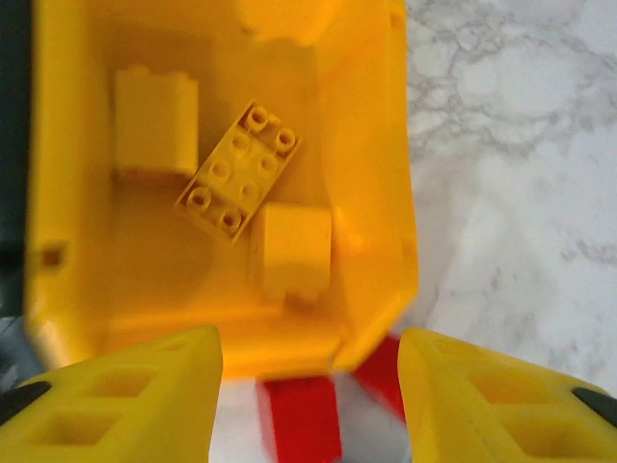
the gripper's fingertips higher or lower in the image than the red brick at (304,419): higher
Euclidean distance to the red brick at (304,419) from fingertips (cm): 9.3
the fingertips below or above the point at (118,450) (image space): above
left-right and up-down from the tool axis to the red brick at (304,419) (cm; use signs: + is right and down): -0.3, 8.5
